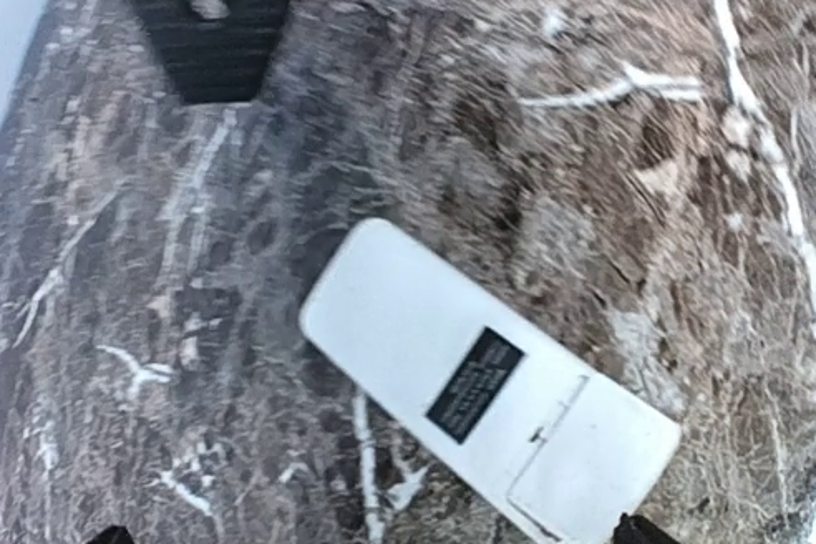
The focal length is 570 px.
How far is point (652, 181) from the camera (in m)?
0.178
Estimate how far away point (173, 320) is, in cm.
28.3
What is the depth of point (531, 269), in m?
0.194
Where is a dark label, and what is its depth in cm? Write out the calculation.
Location: (490, 360)
Opposite edges: (443, 429), (505, 341)
Apparent span = √((505 − 443)² + (429 − 341)²) = 108 px
True span ≈ 3.5 cm
Depth = focal length × true span / apparent span = 570 × 3.5 / 108 = 18.5 cm
